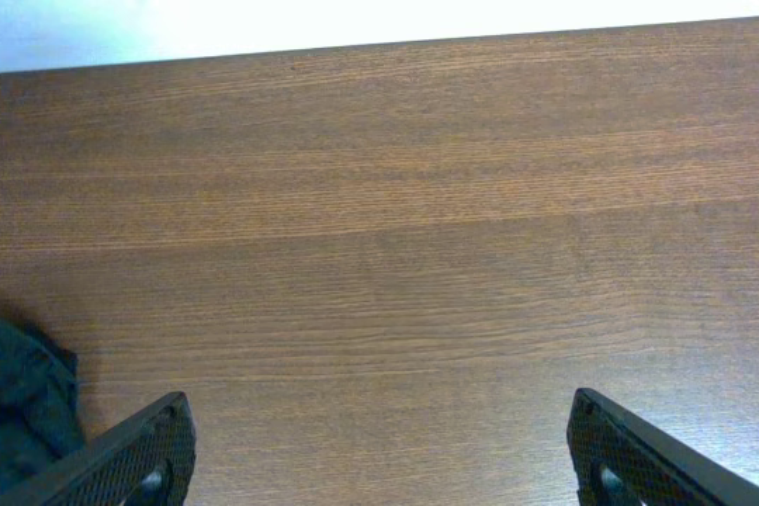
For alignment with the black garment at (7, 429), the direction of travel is left.
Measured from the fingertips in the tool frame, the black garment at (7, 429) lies 248 mm left, 163 mm down and 145 mm forward.
